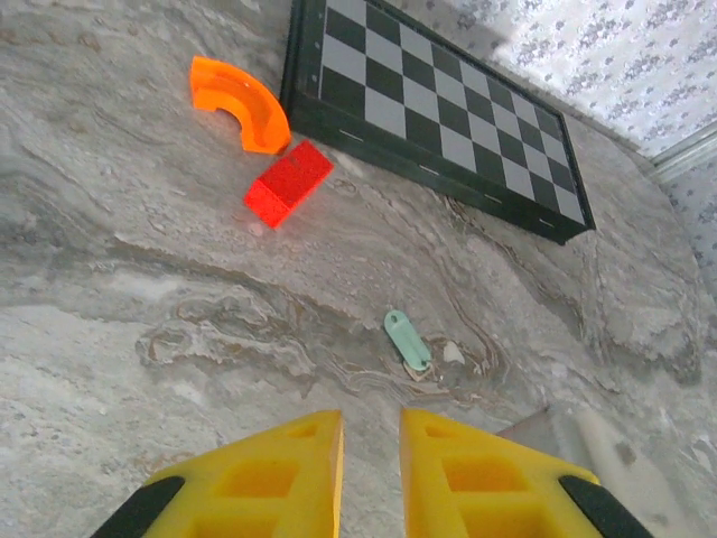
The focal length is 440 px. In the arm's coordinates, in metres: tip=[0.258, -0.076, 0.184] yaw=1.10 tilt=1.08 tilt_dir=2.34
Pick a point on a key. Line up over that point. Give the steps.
Key: pixel (407, 340)
Going straight down, the gripper lands at: (193, 488)
Gap right in the image ≈ 0.132 m
Gap up in the image ≈ 0.105 m
Image right, in the arm's axes = (cos(yaw), sin(yaw)) = (cos(1.10), sin(1.10)) = (0.454, 0.891)
Image up, in the arm's axes = (-sin(yaw), cos(yaw)) = (-0.891, 0.454)
Move = gap right × image right + gap up × image up = 0.132 × (0.454, 0.891) + 0.105 × (-0.891, 0.454) = (-0.034, 0.165) m
Goal = tip + move = (0.258, -0.076) + (-0.034, 0.165) = (0.224, 0.089) m
Distance to move = √((-0.034)² + 0.165²) = 0.168 m
Lined up before moving (within 0.02 m)? 0.168 ≥ 0.02, so no
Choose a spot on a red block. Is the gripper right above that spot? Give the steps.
Red block: pixel (288, 183)
Going straight down, the gripper lands at: (193, 488)
Gap right in the image ≈ 0.017 m
Gap up in the image ≈ 0.182 m
Image right, in the arm's axes = (cos(yaw), sin(yaw)) = (cos(1.10), sin(1.10)) = (0.454, 0.891)
Image up, in the arm's axes = (-sin(yaw), cos(yaw)) = (-0.891, 0.454)
Move = gap right × image right + gap up × image up = 0.017 × (0.454, 0.891) + 0.182 × (-0.891, 0.454) = (-0.154, 0.098) m
Goal = tip + move = (0.258, -0.076) + (-0.154, 0.098) = (0.104, 0.022) m
Distance to move = √((-0.154)² + 0.098²) = 0.183 m
Lined up (within 0.02 m)? 0.183 ≥ 0.02, so no
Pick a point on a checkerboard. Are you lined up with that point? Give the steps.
Checkerboard: pixel (437, 112)
Going straight down, the gripper lands at: (193, 488)
Gap right in the image ≈ 0.146 m
Gap up in the image ≈ 0.317 m
Image right, in the arm's axes = (cos(yaw), sin(yaw)) = (cos(1.10), sin(1.10)) = (0.454, 0.891)
Image up, in the arm's axes = (-sin(yaw), cos(yaw)) = (-0.891, 0.454)
Move = gap right × image right + gap up × image up = 0.146 × (0.454, 0.891) + 0.317 × (-0.891, 0.454) = (-0.216, 0.274) m
Goal = tip + move = (0.258, -0.076) + (-0.216, 0.274) = (0.042, 0.198) m
Distance to move = √((-0.216)² + 0.274²) = 0.349 m
Lined up (within 0.02 m)? 0.349 ≥ 0.02, so no
